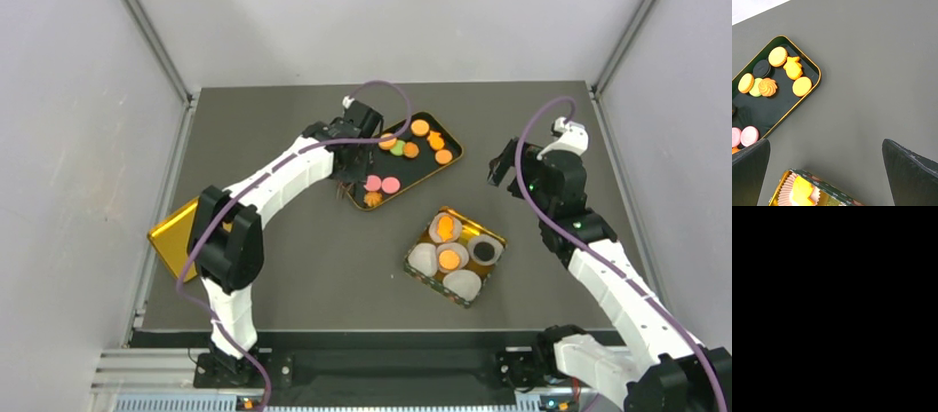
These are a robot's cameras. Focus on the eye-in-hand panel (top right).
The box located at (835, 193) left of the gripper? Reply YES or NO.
NO
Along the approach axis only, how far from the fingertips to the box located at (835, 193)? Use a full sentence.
Looking down the gripper's axis, the fingertips are behind the box located at (835, 193) by 1.5 centimetres.
